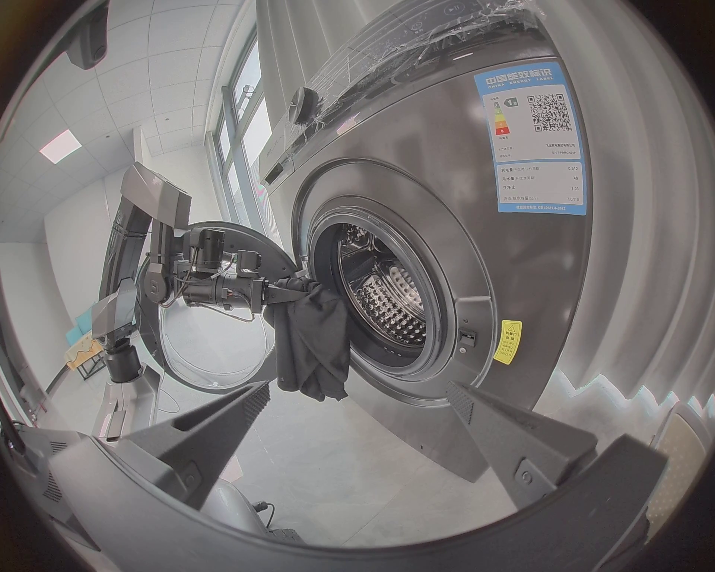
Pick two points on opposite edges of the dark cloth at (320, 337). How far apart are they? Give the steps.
Real span ≈ 12.7 cm
Edge pixels: (275, 341), (347, 336)
Span in the image = sqrt((347 - 275)^2 + (341 - 336)^2) = 72 px
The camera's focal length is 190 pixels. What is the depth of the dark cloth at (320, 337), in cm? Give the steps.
Depth = focal length * real span / span in the image = 190 * 12.7 / 72 = 33.5 cm
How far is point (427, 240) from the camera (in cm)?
19.3
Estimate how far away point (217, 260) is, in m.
0.252
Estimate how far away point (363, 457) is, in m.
0.441
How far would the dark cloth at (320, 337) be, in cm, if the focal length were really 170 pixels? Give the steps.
Depth = focal length * real span / span in the image = 170 * 12.7 / 72 = 30.0 cm
